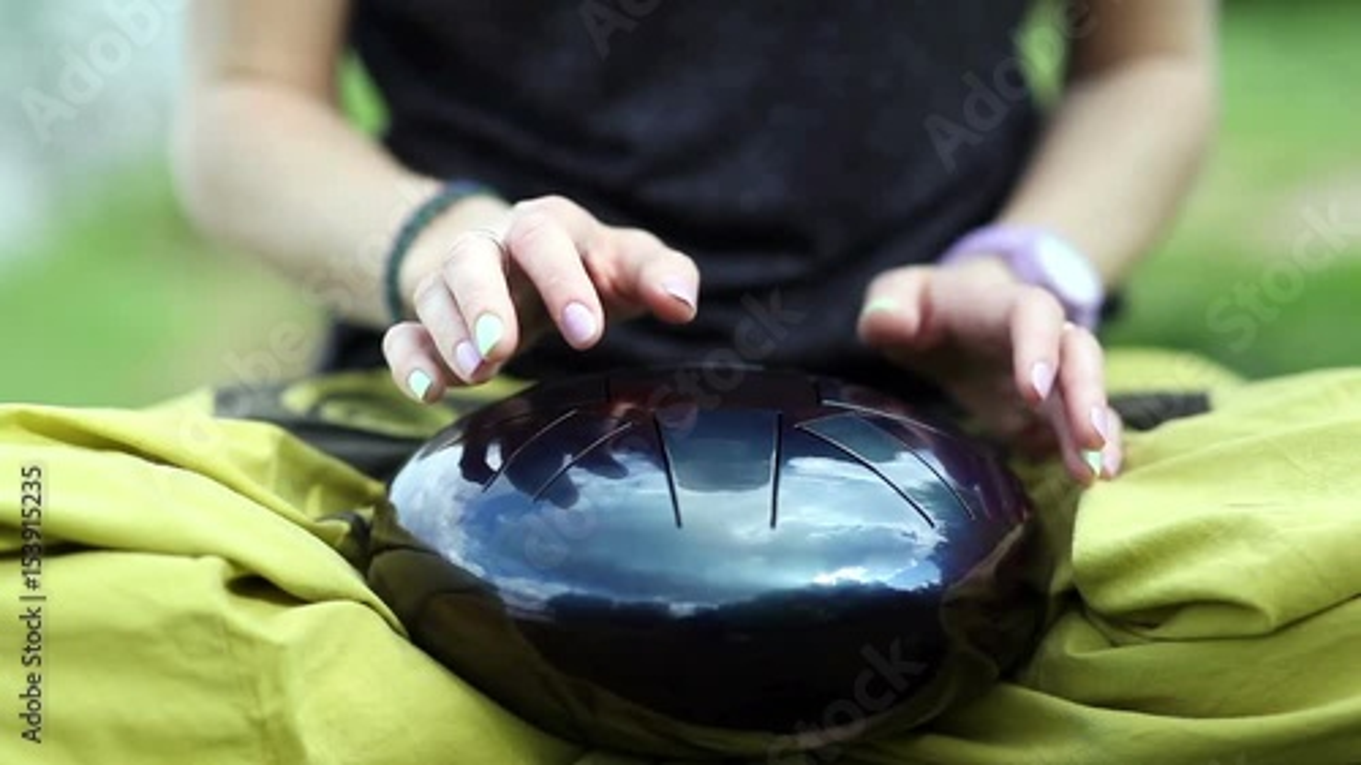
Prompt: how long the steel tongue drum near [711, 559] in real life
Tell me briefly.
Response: around 0.213 m

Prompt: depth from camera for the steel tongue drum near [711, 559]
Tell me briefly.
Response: 0.857 m, roughly.

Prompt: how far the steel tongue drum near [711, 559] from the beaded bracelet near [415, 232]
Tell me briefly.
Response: roughly 0.261 m

